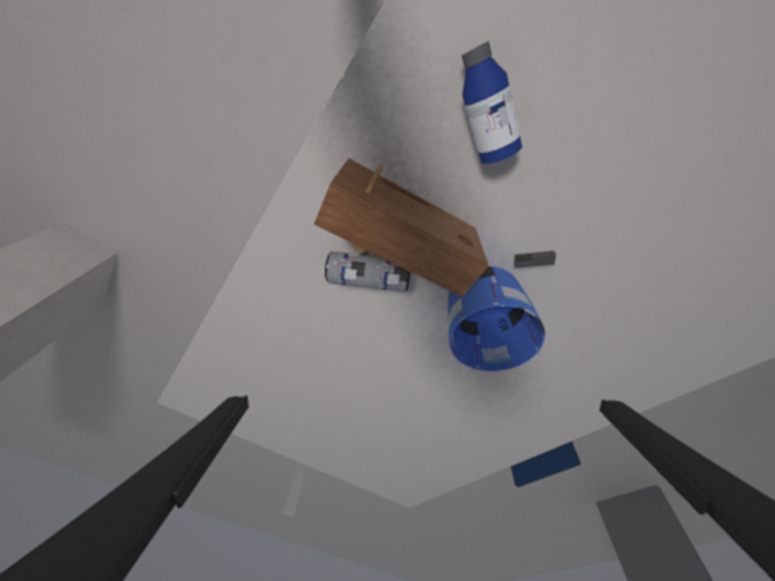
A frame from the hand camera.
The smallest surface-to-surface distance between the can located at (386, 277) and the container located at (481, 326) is 0.072 m.
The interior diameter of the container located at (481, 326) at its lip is 0.132 m.
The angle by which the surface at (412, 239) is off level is 0°.
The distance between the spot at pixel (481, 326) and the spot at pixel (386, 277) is 0.215 m.
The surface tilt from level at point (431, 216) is 90°.
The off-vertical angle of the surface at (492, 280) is 4°.
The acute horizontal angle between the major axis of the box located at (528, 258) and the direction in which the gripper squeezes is 9°.
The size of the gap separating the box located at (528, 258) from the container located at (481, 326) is 0.013 m.
